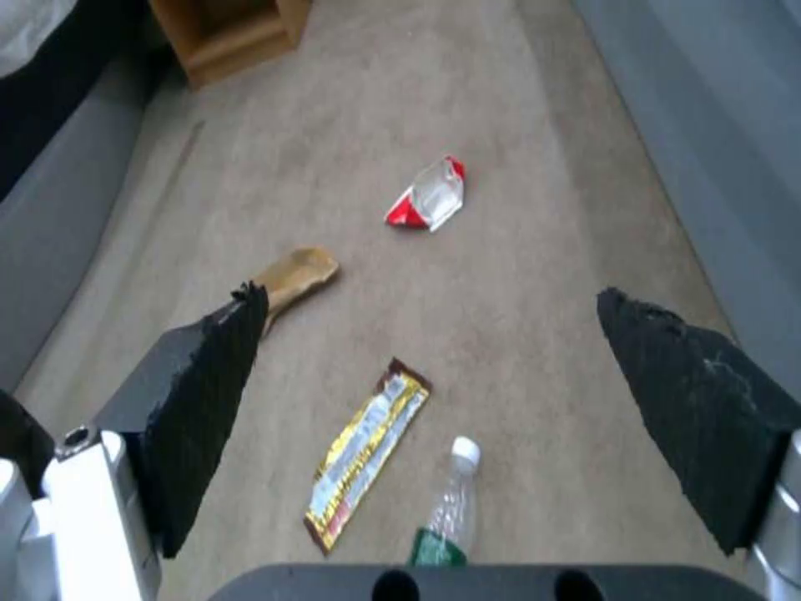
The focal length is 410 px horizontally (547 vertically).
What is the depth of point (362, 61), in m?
1.140
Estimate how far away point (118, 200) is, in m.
1.139
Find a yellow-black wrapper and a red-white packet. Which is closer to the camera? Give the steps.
Yellow-black wrapper: pixel (367, 454), depth: about 53.1 cm
Red-white packet: pixel (427, 196), depth: about 72.0 cm
Comparison: 53.1 < 72.0
Closer: yellow-black wrapper
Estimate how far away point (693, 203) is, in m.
0.522
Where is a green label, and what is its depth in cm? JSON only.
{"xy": [439, 550], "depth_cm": 39.9}
